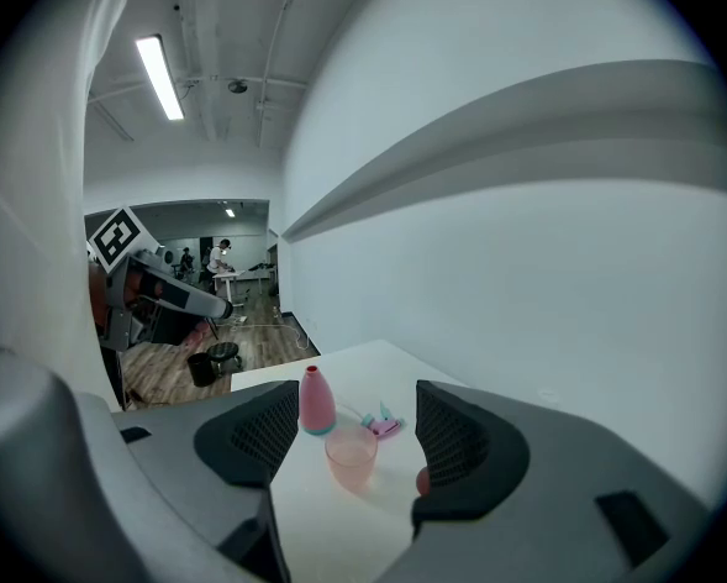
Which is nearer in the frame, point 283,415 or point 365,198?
point 283,415

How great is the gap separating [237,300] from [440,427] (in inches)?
203.97

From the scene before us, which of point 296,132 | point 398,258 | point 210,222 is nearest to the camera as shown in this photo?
point 398,258

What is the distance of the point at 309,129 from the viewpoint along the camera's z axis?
1345 millimetres

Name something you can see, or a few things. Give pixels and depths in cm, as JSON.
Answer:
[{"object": "translucent pink plastic cup", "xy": [351, 458], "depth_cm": 24.0}]

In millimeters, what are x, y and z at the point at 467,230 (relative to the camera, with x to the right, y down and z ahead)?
(311, -182, 510)

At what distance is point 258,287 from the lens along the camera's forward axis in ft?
16.515

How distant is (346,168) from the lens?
79.3 centimetres

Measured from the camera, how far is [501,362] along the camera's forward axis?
43.7 cm

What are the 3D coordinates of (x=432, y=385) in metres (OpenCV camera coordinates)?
(0.034, 0.046, 0.084)

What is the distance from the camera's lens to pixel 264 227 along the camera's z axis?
15.696ft

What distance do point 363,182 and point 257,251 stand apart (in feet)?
16.271

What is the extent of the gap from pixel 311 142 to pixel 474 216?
1503mm

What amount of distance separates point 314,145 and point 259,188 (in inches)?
89.97

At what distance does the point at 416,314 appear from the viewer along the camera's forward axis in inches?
28.35

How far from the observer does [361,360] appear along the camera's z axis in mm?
657

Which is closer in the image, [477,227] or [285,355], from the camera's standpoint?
[477,227]

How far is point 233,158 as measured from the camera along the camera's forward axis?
2486 mm
